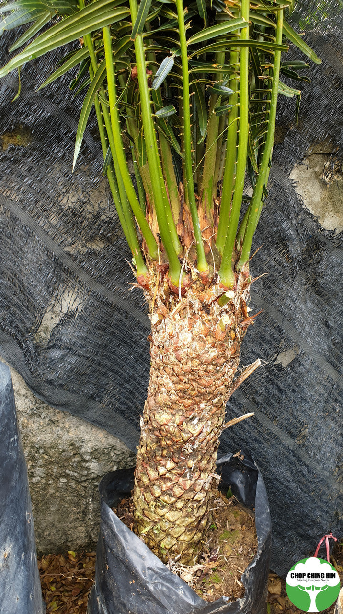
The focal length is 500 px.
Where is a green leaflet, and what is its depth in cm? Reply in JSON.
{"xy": [88, 106], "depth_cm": 84.2}
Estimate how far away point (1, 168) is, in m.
1.106
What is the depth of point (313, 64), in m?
1.101
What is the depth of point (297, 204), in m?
1.211
